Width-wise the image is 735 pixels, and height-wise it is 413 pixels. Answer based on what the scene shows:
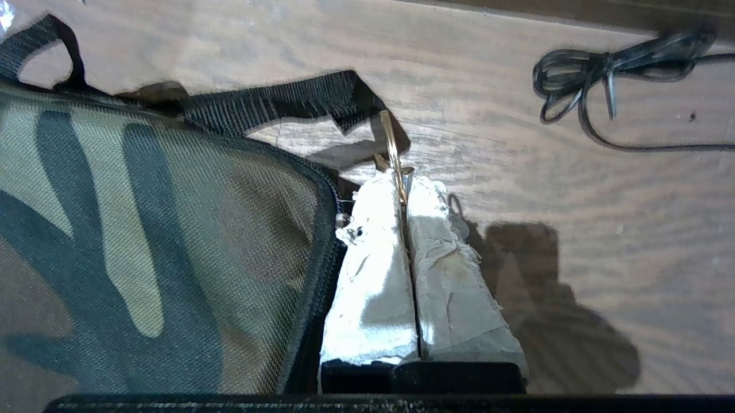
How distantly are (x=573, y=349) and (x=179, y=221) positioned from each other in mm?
283

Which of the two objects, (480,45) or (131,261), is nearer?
(131,261)

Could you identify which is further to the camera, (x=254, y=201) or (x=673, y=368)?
(x=673, y=368)

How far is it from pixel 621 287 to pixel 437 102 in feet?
0.660

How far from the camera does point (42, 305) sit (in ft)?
0.478

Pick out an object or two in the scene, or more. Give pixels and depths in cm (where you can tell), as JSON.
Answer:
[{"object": "black zipper track", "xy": [322, 252], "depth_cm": 14.0}, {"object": "small metal ring", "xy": [393, 151]}]

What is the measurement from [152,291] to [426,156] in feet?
0.745

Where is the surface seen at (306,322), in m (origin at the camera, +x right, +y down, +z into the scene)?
(-0.024, 0.042, 0.138)

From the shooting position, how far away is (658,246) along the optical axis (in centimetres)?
27.5

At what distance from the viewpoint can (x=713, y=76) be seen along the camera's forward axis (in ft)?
0.902

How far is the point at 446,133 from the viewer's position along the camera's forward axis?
30.8 centimetres

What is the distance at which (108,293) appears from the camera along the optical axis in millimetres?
140

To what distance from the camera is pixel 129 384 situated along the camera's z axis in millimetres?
141

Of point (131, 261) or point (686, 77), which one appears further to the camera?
point (686, 77)

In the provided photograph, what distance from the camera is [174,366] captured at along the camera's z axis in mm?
135

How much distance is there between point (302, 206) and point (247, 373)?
0.063 meters

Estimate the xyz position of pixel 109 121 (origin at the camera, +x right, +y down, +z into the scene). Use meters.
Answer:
(-0.101, -0.034, 0.142)

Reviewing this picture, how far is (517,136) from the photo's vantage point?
298mm
